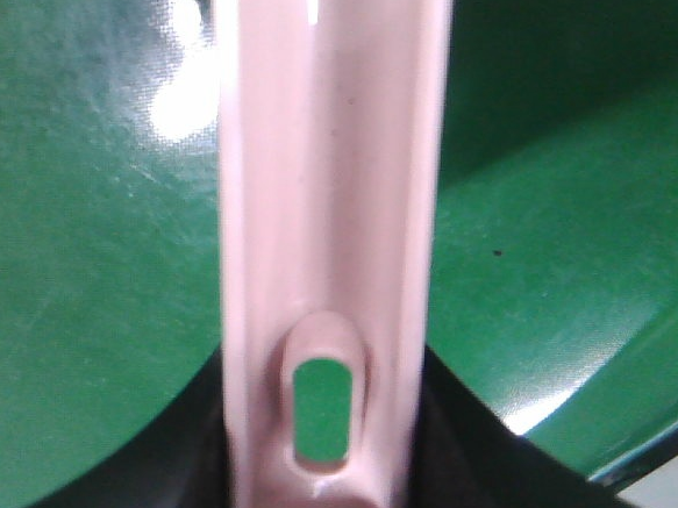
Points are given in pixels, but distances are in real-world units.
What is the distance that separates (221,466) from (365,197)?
54 mm

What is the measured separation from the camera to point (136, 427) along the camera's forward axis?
25.1cm

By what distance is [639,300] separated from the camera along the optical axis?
19.2 centimetres

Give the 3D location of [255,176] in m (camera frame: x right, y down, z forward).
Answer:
(-0.015, -0.014, 0.104)

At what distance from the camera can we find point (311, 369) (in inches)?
8.43

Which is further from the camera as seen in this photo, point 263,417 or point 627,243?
point 627,243

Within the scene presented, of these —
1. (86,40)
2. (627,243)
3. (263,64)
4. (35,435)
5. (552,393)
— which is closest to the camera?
(263,64)

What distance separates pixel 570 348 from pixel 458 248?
5.9cm

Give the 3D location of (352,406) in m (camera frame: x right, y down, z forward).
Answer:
(0.003, 0.029, 0.112)

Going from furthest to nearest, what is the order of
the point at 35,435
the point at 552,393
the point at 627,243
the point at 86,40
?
1. the point at 35,435
2. the point at 552,393
3. the point at 627,243
4. the point at 86,40

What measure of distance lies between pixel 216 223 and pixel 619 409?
6.46 inches

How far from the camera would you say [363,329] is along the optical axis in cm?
10.9

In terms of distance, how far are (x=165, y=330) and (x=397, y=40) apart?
145mm

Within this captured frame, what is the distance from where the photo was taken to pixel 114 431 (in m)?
0.253

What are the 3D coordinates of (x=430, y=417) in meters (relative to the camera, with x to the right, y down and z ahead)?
(0.015, 0.026, 0.093)

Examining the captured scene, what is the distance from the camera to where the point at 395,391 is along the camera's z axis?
10.0 cm

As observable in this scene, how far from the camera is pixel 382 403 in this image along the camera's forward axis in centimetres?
10.5

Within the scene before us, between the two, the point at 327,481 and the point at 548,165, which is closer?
the point at 327,481

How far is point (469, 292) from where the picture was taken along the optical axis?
19.4 centimetres

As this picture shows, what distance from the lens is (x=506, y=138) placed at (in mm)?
162

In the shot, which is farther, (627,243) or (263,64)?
(627,243)

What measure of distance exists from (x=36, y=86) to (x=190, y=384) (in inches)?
4.45

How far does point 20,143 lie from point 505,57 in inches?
5.64
